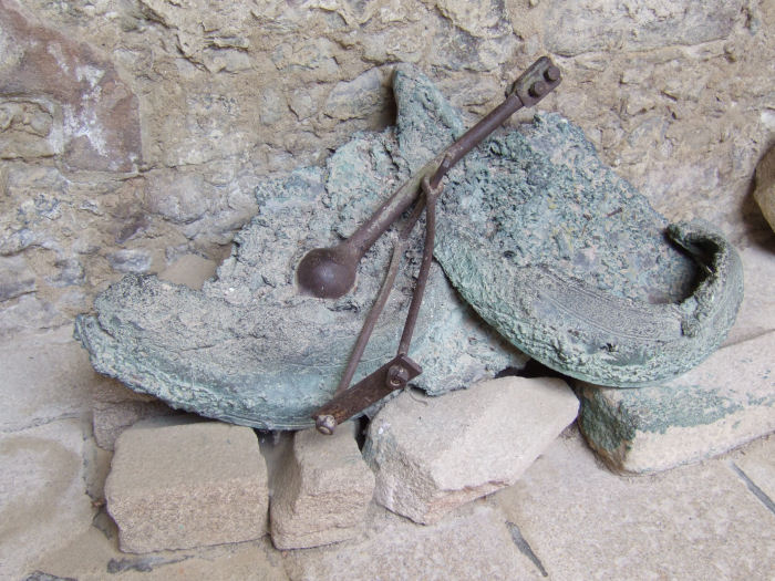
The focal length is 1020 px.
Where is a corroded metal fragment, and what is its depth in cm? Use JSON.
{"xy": [585, 262], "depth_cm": 183.8}
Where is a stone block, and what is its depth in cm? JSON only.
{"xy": [463, 442], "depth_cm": 171.1}
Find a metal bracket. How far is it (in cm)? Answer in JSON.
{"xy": [367, 393], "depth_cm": 160.4}
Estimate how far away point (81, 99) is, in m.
1.71
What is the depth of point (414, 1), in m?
1.82
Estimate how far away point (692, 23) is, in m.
1.99
